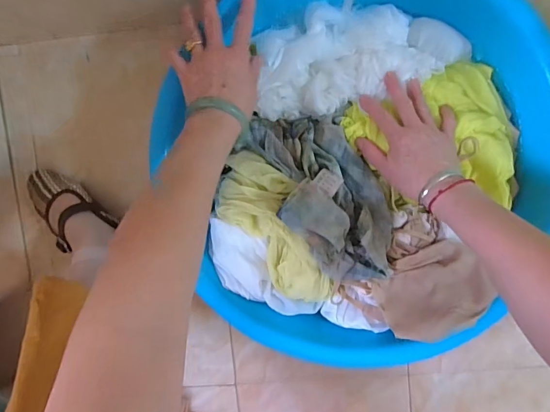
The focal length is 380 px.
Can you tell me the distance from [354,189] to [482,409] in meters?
0.48

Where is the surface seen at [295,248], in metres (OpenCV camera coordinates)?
(0.025, 0.053, 0.479)

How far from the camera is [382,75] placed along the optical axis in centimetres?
49.7

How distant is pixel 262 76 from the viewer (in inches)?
19.36

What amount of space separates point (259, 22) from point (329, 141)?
18.0 cm

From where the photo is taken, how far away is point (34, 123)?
64.8 centimetres

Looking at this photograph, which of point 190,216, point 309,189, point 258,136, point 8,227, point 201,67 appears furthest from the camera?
point 8,227

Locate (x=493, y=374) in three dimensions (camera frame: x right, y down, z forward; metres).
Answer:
(0.369, 0.286, 0.649)

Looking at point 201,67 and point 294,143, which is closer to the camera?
point 201,67

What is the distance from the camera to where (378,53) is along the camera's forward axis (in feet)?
1.61

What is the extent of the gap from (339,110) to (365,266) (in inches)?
8.14

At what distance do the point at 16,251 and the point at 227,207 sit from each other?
42.7cm

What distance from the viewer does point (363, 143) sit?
483mm

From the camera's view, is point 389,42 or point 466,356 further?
point 466,356

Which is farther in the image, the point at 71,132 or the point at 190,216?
the point at 71,132

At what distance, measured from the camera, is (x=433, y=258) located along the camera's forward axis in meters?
0.47

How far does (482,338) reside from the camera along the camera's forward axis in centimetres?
64.2

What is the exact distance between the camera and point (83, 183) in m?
0.67

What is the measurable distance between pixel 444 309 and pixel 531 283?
0.560ft

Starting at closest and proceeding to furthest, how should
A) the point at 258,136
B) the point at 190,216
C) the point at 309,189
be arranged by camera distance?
the point at 190,216, the point at 309,189, the point at 258,136

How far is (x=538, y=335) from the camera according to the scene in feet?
0.97

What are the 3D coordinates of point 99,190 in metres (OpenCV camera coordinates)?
(-0.310, -0.028, 0.678)

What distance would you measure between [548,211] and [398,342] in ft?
0.80
